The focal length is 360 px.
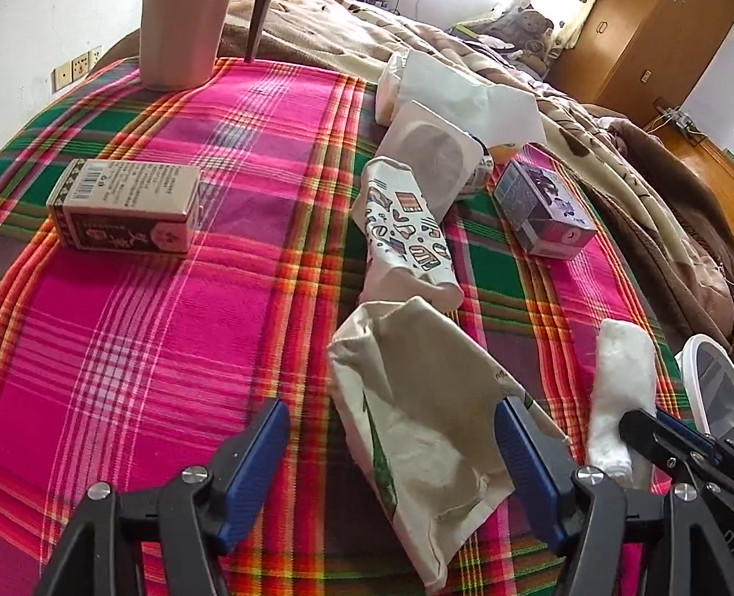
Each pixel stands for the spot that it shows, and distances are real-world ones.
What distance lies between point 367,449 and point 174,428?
0.068 m

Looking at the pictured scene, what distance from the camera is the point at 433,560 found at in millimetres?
90

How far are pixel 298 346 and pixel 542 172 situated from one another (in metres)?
0.221

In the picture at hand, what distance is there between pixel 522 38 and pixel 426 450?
2625 millimetres

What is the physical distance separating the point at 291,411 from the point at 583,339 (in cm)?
18.2

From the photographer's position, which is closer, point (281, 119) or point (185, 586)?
point (185, 586)

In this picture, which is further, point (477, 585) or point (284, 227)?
point (284, 227)

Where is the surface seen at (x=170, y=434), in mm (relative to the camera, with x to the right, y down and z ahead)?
(-68, 46, 104)

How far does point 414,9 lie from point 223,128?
252.5 cm

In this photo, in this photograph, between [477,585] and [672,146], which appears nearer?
[477,585]

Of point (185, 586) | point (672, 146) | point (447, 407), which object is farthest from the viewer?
point (672, 146)

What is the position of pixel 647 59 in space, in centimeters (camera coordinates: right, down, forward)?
(150.5, -135.6, 117.1)

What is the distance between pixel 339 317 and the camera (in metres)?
0.154

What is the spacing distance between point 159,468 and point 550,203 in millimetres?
253

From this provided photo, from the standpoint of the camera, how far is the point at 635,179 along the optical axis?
624mm

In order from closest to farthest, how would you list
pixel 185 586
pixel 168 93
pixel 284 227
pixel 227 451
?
pixel 185 586
pixel 227 451
pixel 284 227
pixel 168 93

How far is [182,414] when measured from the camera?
109 mm

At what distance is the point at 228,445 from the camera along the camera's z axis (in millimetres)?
86

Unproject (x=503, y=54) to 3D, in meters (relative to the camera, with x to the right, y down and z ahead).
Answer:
(0.825, -1.551, 1.758)

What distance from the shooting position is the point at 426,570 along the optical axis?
89 millimetres

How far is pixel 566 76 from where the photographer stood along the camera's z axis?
1770mm

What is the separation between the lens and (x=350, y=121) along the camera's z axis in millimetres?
269

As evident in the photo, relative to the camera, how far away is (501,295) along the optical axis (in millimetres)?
197
